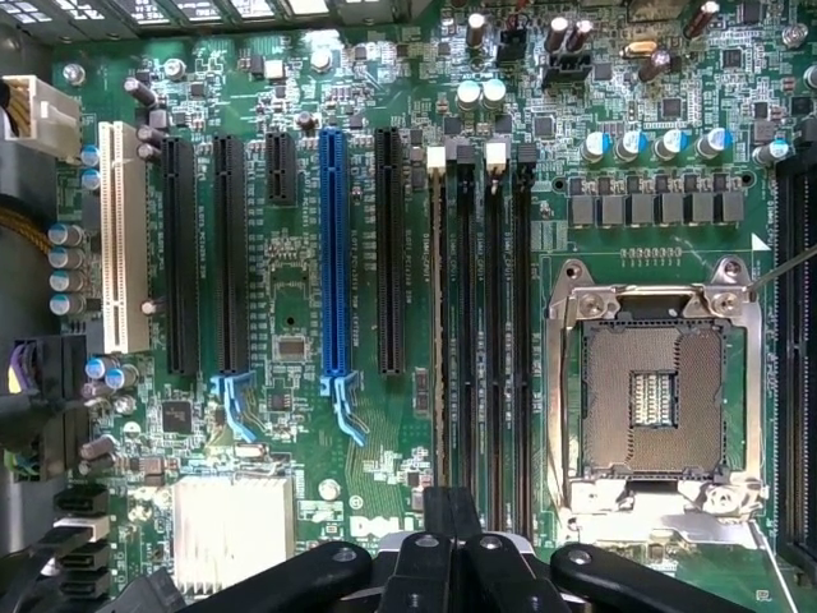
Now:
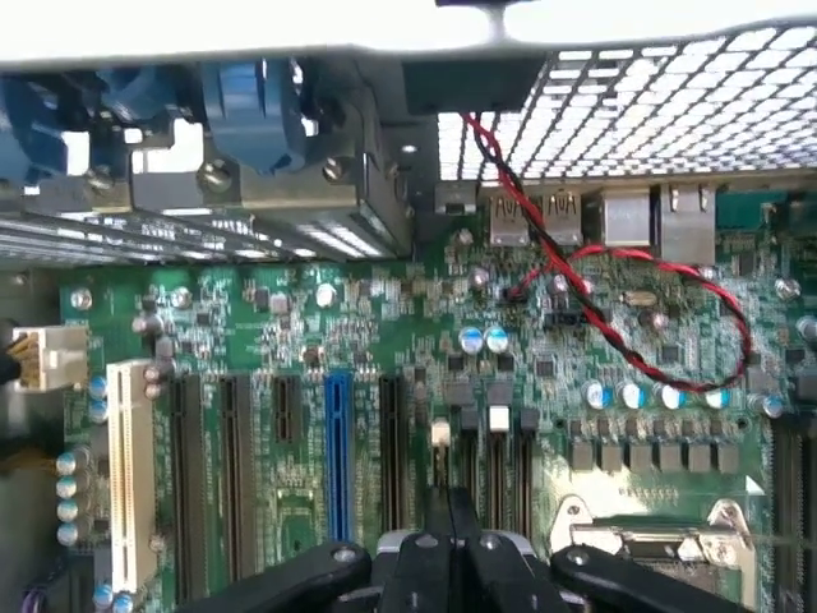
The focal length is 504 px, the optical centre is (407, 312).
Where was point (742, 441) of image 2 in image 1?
[746, 194]
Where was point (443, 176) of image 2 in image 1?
out of view
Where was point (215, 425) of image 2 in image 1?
[208, 200]
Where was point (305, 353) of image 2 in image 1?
[300, 120]
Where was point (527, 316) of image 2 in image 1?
[525, 73]
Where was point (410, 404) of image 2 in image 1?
[406, 167]
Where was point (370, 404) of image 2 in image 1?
[366, 170]
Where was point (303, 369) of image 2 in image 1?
[298, 136]
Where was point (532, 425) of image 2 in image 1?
[531, 163]
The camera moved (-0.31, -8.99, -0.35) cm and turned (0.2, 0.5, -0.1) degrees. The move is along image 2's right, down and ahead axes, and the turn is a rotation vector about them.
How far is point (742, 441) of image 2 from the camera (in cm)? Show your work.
In image 1: (746, 194)
Lens distortion: small
With the camera's turn undone = (746, 194) rotated by (-0.2, -0.5, 0.1) degrees = (740, 197)
Shift in y = 197 - 441 = -244 px
Pixels from centre = 197 - 312 = -115 px
Depth = (focal length * move down - pixels from centre * move ahead) / shift = (504 * (-8.99) - (-115) * (-0.35)) / (-244) = (-4530.96 - 40.25) / (-244) = -4571.21 / (-244) = 18.7 cm
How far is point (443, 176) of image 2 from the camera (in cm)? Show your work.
In image 1: out of view, so can't triangulate
Estimated depth ~ 15.0 cm
